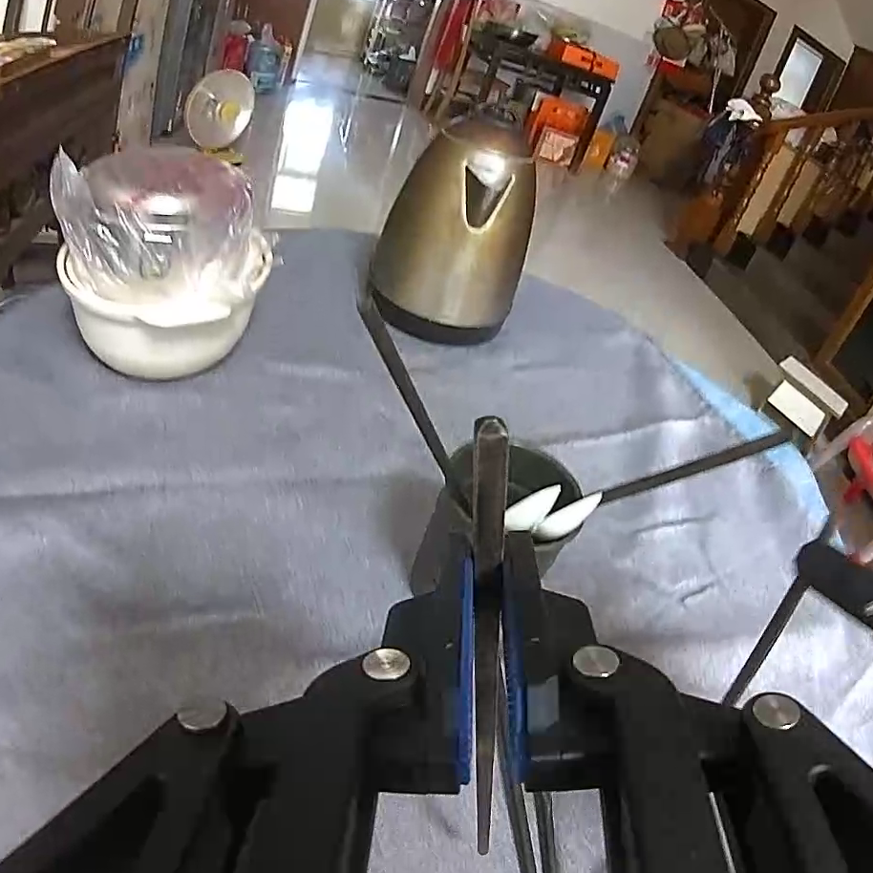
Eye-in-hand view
Is the width of the brass-coloured kettle under 80 mm? (yes/no)
Answer:
No
Given that the dark cup won't move, must the grey cloth at (x=124, y=551) go left or right to reach it?
Answer:
Right
Getting the brass-coloured kettle to the white bowl at (x=140, y=340) means moving it which way on screen, right or left?
Answer:
Left
If the white bowl at (x=140, y=340) were slid to the grey cloth at (x=124, y=551), which way would it move in the image, down or up?
Answer:
Down
If the brass-coloured kettle is your reference, is the grey cloth at (x=124, y=551) up or down in this image?
Answer:
Down
